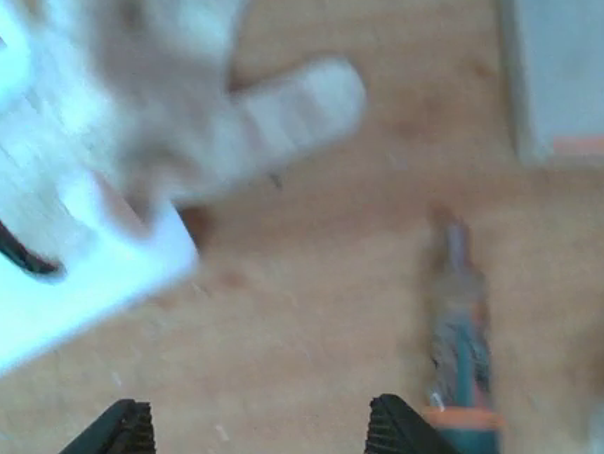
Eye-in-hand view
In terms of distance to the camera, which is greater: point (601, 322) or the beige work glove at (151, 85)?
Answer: Point (601, 322).
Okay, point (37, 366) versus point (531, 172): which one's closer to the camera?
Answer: Point (37, 366).
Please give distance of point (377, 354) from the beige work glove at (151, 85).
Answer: 134 millimeters.
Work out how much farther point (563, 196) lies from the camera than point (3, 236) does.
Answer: 45 millimeters.
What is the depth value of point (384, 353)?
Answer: 217 millimeters.
